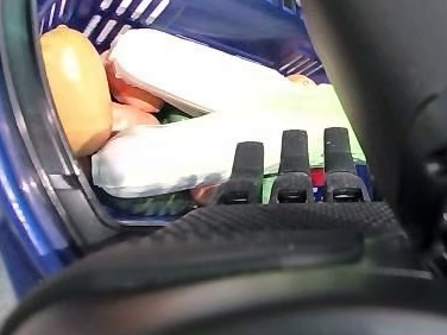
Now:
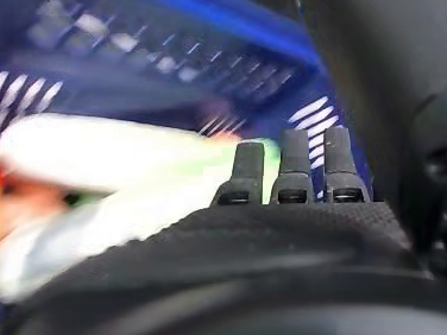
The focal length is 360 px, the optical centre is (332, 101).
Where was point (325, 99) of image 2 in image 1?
hidden
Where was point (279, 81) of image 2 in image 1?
hidden
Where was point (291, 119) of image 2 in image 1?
hidden
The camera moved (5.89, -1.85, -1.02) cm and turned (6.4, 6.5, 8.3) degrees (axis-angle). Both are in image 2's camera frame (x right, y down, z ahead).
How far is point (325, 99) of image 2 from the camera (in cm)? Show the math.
Match in image 1: hidden, so can't triangulate
Estimated depth ≈ 49.4 cm
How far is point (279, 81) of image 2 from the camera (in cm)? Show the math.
Match in image 1: hidden, so can't triangulate
Estimated depth ≈ 51.1 cm
